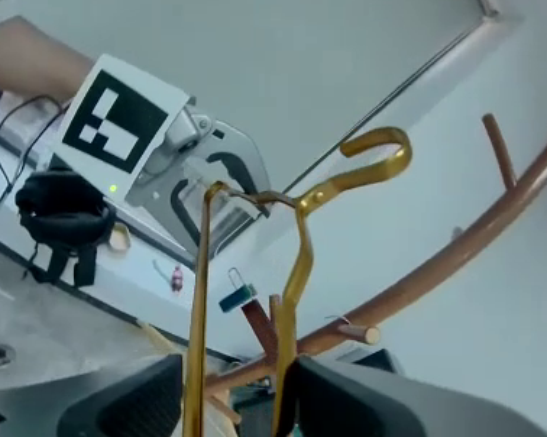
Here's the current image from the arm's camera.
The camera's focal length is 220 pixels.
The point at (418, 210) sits 0.94 metres from the camera.
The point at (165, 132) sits 0.16 metres from the camera.
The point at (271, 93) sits 0.83 metres from the camera.
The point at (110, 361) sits 0.78 metres from the camera.
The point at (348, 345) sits 1.34 metres from the camera.
